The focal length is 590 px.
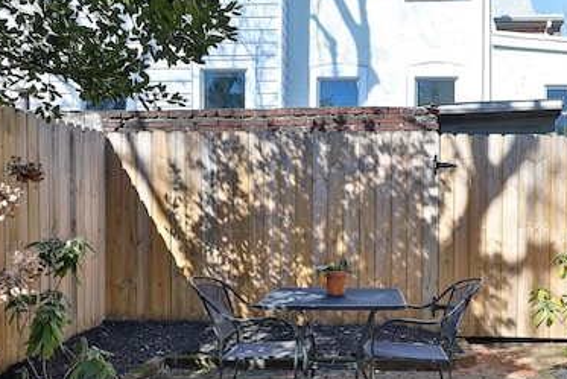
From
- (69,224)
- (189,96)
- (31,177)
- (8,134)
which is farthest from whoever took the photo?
(189,96)

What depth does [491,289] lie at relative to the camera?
5600 mm

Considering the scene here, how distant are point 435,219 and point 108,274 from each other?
3338mm

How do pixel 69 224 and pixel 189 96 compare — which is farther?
pixel 189 96

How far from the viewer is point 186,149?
6.12m

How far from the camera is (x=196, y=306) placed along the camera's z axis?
6017 millimetres

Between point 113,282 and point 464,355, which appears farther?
point 113,282

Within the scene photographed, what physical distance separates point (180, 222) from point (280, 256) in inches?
42.3

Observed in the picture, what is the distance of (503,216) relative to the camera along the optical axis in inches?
220

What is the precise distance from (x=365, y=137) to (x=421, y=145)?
56 cm

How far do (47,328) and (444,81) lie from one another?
24.2 ft

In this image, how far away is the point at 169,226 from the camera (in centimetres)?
612

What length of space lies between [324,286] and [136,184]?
2.67 metres

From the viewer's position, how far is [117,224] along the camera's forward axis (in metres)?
6.20

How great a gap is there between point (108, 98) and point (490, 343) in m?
4.15

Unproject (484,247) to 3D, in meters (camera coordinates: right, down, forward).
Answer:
(1.96, 0.56, 5.61)

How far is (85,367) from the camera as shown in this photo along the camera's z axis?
345cm

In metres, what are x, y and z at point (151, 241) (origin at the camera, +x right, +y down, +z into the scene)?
(-1.33, 0.53, 6.16)

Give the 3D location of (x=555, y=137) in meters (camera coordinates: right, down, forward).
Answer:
(2.63, -0.50, 5.56)

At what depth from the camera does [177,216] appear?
240 inches

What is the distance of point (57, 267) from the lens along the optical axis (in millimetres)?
3965

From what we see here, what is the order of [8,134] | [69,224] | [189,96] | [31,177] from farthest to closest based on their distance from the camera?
[189,96]
[69,224]
[8,134]
[31,177]
